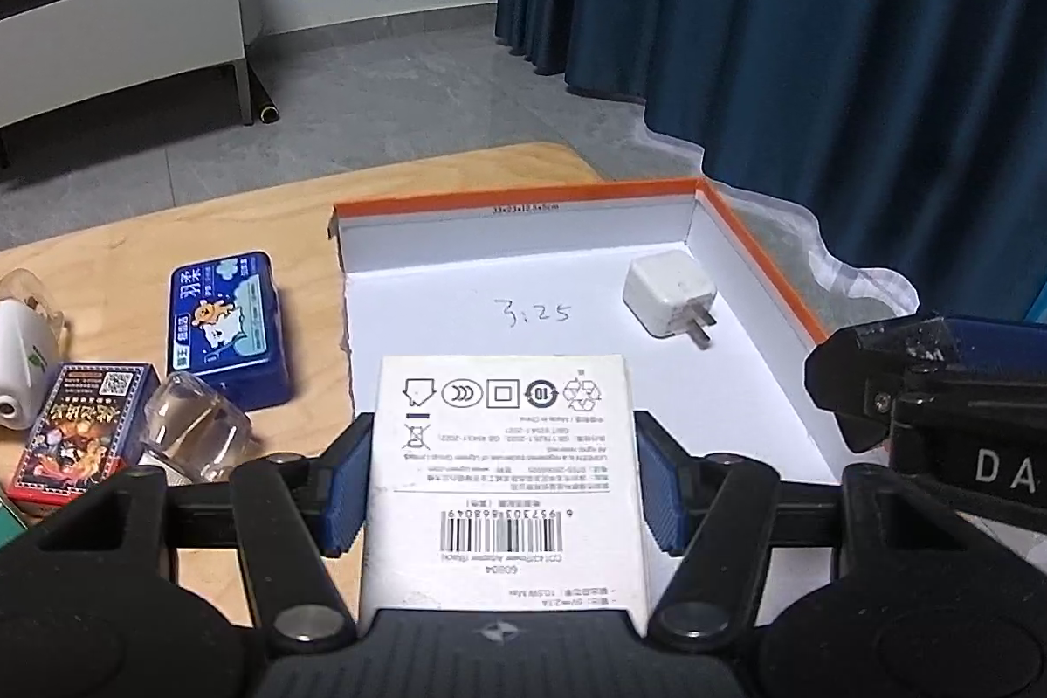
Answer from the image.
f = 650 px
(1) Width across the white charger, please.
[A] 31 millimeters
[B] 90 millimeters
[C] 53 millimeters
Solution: C
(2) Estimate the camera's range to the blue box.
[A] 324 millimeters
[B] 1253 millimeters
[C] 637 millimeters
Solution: A
